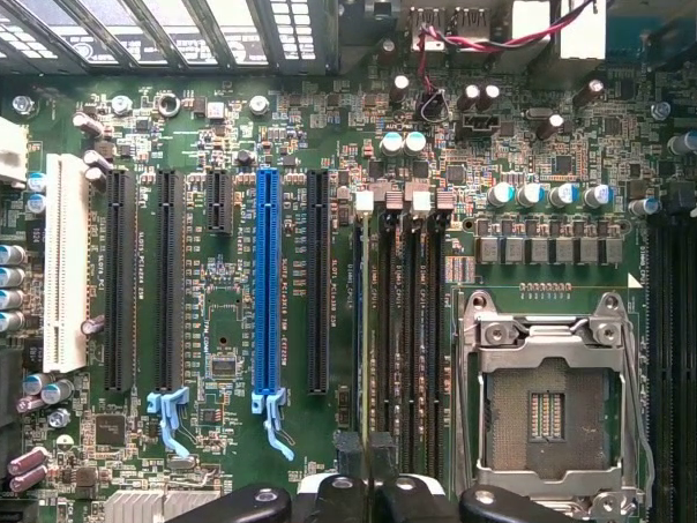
what depth is the metal-framed processor socket at (548, 410) at
(1) 10 cm (2) 19 cm
=> (2) 19 cm
Give me the range from the camera to the spot at pixel (235, 403).
(1) 11 cm (2) 19 cm
=> (2) 19 cm
How far is the spot at pixel (416, 222) from where the picture was taken?
(1) 13 cm (2) 18 cm
=> (2) 18 cm
Check which of the spot at pixel (223, 419) and the spot at pixel (269, 29) is farther from the camera.
(1) the spot at pixel (269, 29) (2) the spot at pixel (223, 419)
=> (2) the spot at pixel (223, 419)
